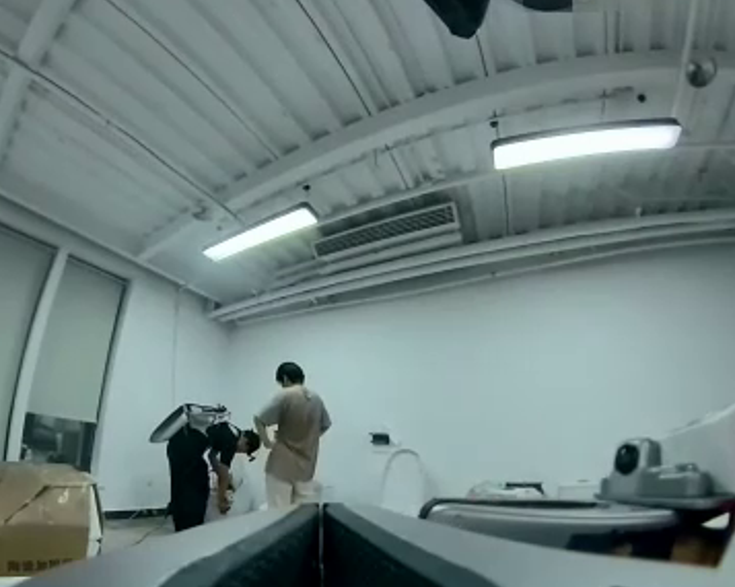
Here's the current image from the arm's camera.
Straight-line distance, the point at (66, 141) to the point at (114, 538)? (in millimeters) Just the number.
3280
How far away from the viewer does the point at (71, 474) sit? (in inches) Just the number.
42.9
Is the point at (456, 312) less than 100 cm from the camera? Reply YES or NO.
NO
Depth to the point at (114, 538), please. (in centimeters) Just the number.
151.8
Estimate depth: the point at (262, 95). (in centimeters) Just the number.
175.7
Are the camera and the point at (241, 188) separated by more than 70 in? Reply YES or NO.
YES
